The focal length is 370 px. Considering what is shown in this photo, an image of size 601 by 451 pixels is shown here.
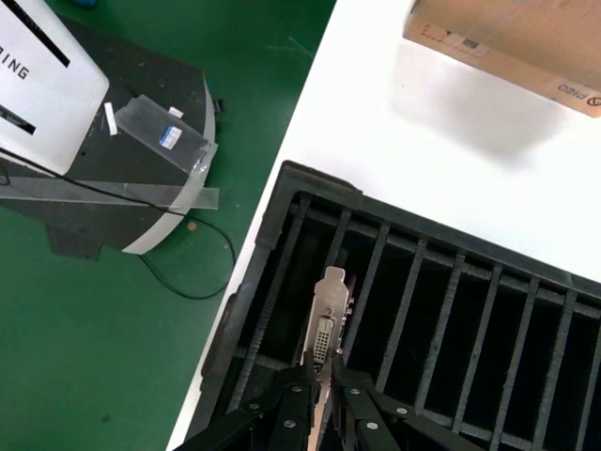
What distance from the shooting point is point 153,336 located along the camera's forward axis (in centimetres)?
111.3

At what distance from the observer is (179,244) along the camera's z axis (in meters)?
1.151

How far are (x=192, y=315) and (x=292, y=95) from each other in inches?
31.12

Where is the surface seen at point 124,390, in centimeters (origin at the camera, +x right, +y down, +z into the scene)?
(-53.2, 48.6, 109.0)

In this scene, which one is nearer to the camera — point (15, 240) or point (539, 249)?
point (539, 249)

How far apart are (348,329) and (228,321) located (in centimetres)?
10.9

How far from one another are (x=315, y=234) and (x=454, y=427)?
207mm

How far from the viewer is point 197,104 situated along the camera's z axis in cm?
94.4

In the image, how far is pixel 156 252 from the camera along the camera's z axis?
1.141 meters

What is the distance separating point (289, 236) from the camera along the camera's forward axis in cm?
33.0

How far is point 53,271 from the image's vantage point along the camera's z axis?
110.9cm

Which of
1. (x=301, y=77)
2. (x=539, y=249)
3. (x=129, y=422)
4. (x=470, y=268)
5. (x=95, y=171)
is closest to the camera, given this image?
(x=470, y=268)

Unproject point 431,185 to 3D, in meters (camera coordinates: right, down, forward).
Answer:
(0.170, -0.056, 0.486)

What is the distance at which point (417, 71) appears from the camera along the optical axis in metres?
0.504

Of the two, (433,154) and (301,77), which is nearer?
(433,154)

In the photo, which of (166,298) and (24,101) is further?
(166,298)

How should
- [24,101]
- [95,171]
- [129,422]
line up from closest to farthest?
[24,101] → [95,171] → [129,422]

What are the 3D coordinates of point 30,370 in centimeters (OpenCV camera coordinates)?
(-80.3, 42.2, 107.4)

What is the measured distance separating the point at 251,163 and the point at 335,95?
75.0 centimetres

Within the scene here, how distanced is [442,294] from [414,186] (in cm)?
17.9

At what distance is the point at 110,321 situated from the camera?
110.7 cm

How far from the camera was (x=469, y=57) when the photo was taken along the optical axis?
50.0 centimetres

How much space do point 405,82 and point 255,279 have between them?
1.175 feet
